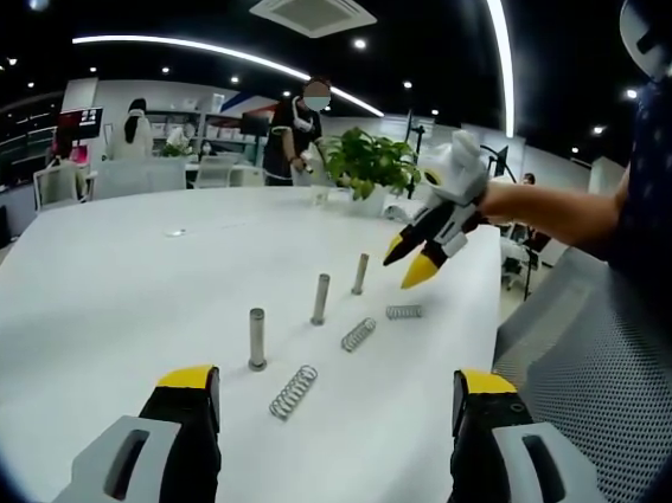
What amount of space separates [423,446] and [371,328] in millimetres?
152

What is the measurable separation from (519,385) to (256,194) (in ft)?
3.589

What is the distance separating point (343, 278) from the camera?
0.396m

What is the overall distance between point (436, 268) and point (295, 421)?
0.231 meters

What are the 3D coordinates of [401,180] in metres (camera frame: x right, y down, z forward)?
(0.242, -0.266, 0.887)

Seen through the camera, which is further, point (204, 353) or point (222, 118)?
point (222, 118)

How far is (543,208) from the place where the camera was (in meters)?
0.243

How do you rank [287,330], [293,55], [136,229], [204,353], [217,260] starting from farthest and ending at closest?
[293,55] > [136,229] > [217,260] > [287,330] > [204,353]

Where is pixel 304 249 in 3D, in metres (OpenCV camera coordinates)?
(-0.064, -0.005, 0.496)

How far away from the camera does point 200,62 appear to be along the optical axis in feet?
9.752

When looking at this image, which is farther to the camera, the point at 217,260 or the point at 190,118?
the point at 190,118

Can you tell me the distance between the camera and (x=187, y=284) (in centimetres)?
29.4

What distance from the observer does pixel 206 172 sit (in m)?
2.521

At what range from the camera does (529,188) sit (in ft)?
0.835

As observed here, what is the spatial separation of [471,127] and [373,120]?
2167 millimetres

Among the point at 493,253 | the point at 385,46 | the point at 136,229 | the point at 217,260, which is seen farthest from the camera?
the point at 385,46

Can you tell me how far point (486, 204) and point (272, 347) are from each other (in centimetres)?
29.6

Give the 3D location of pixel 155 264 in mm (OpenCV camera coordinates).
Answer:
(-287, 20, 323)

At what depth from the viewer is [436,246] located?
287 millimetres

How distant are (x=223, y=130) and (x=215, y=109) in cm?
49.0

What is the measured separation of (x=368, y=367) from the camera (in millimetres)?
220

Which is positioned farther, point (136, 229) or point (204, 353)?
point (136, 229)

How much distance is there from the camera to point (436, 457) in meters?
0.127
